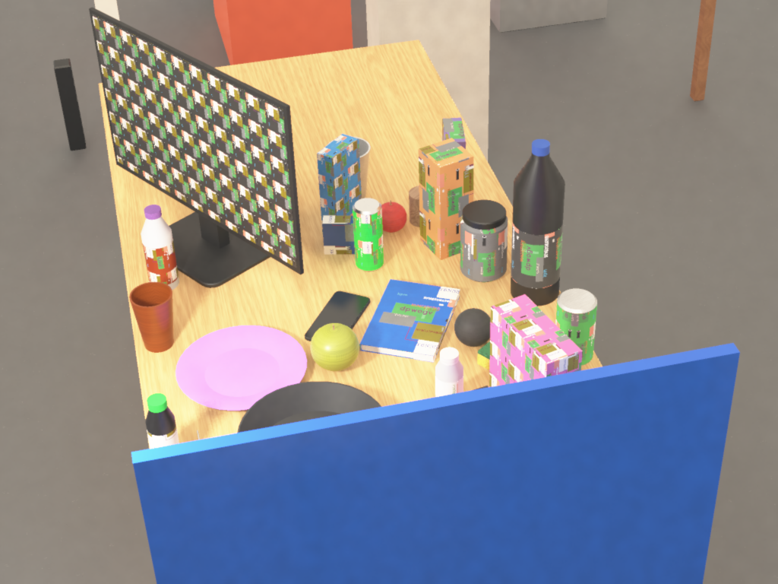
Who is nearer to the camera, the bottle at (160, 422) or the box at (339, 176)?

The bottle

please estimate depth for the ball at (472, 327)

2.32 meters

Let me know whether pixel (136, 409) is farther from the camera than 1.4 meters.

Yes

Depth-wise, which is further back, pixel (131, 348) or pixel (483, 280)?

Pixel (131, 348)

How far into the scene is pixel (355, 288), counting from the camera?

2.51 meters

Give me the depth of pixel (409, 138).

2.93 meters

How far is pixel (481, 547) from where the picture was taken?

1.89 meters

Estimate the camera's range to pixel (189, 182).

2.55 meters

